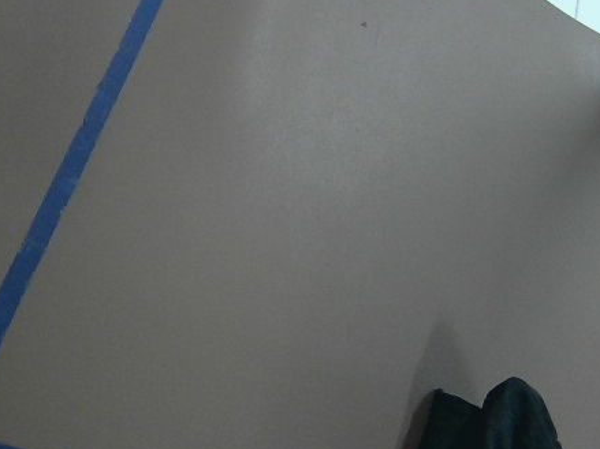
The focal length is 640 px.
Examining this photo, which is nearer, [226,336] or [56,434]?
[56,434]

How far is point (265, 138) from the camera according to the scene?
1.111 feet

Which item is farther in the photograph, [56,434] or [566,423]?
[566,423]

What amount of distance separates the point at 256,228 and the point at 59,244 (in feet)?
0.320

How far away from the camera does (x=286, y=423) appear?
31.6 centimetres

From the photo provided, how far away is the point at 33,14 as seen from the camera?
0.287 m

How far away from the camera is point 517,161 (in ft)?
1.421

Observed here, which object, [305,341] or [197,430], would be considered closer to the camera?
[197,430]

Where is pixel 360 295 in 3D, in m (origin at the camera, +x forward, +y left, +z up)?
(0.351, -0.033, -0.038)

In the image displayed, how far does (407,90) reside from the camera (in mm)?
396

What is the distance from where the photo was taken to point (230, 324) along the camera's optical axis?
12.20 inches

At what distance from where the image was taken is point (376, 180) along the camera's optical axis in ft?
1.216

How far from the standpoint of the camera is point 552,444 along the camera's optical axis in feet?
1.123

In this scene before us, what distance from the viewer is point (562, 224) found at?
0.444 meters

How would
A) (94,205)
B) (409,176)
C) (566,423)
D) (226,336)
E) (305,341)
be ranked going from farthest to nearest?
(566,423)
(409,176)
(305,341)
(226,336)
(94,205)

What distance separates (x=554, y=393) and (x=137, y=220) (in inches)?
11.09

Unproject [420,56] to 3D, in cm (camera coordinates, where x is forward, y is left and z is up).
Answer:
(40.7, -7.7, 10.8)

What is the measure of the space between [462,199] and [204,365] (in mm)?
196

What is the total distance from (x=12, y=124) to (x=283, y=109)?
0.140m

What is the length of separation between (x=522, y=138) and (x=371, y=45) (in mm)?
131

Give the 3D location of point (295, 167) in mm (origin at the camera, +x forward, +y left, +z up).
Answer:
(345, 2, 31)

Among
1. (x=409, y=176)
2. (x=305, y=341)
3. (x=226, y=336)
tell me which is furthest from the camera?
(x=409, y=176)

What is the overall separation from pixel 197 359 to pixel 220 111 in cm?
12.6
